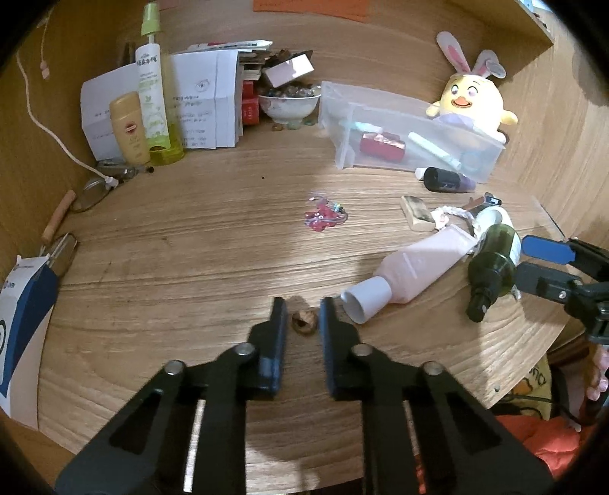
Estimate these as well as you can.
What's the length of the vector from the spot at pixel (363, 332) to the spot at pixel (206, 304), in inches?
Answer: Around 3.7 in, point to point.
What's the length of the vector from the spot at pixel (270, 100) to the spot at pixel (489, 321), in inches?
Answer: Around 14.7 in, point to point.
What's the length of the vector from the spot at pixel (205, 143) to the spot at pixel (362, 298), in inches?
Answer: Around 10.7 in, point to point.
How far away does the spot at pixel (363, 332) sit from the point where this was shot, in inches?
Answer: It's roughly 4.9 in from the lens.
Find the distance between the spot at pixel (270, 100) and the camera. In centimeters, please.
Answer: Looks like 29.8 cm.
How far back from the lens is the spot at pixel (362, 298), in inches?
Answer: Estimated at 4.6 in.
